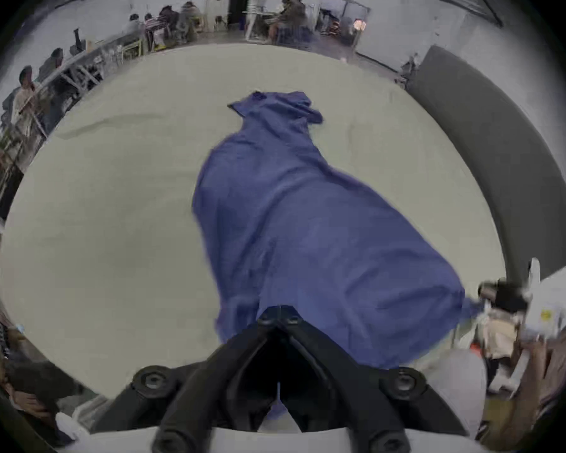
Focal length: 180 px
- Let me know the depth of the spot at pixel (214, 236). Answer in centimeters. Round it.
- roughly 22 cm
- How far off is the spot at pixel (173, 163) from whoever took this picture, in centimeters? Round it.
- roughly 23 cm
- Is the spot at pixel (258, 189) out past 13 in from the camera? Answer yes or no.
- no
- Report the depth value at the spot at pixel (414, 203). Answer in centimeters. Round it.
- roughly 31 cm
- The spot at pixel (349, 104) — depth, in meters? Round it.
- roughly 0.43 m
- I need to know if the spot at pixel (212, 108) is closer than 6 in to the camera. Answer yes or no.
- no
